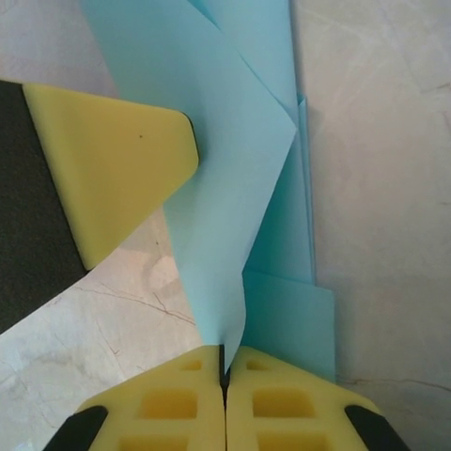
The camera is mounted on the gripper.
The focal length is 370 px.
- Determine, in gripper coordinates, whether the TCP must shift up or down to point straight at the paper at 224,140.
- up
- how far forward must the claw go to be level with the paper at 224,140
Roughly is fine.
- 2 cm
